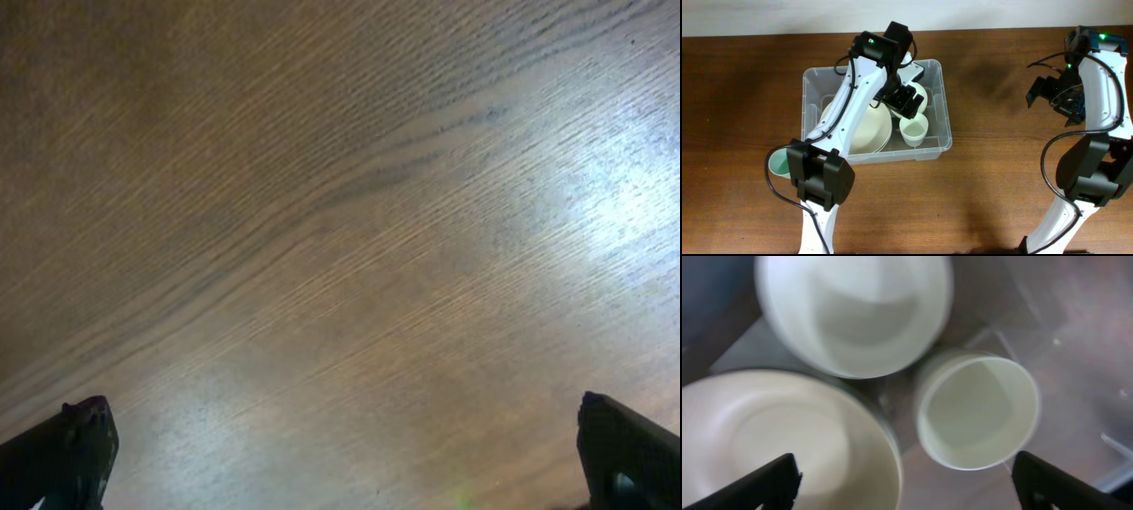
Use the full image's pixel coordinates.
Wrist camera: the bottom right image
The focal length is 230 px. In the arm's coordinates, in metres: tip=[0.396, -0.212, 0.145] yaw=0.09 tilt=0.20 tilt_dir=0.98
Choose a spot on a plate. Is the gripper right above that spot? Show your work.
Plate: pixel (774, 440)
Where the gripper would land: (889, 372)
Error right in the image ~ -0.112 m
Error up in the image ~ -0.056 m
Image right, in the arm's axes = (cos(yaw), sin(yaw)) = (cos(0.09), sin(0.09)) = (0.996, 0.090)
Image up, in the arm's axes = (-sin(yaw), cos(yaw)) = (-0.090, 0.996)
Move = error right * image right + error up * image up = -0.112 * (0.996, 0.090) + (-0.056) * (-0.090, 0.996) = (-0.107, -0.066) m
Goal = tip + move = (0.396, -0.212) + (-0.107, -0.066) = (0.289, -0.278) m
Length of the move = sqrt((-0.107)**2 + (-0.066)**2) = 0.126 m
Lined up (within 0.02 m)? 0.126 >= 0.02, so no
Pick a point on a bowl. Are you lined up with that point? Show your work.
Bowl: pixel (854, 313)
Where the gripper would land: (889, 372)
Error right in the image ~ -0.029 m
Error up in the image ~ 0.059 m
Image right, in the arm's axes = (cos(yaw), sin(yaw)) = (cos(0.09), sin(0.09)) = (0.996, 0.090)
Image up, in the arm's axes = (-sin(yaw), cos(yaw)) = (-0.090, 0.996)
Move = error right * image right + error up * image up = -0.029 * (0.996, 0.090) + 0.059 * (-0.090, 0.996) = (-0.034, 0.056) m
Goal = tip + move = (0.396, -0.212) + (-0.034, 0.056) = (0.362, -0.156) m
Length of the move = sqrt((-0.034)**2 + 0.056**2) = 0.066 m
Lined up (within 0.02 m)? 0.066 >= 0.02, so no
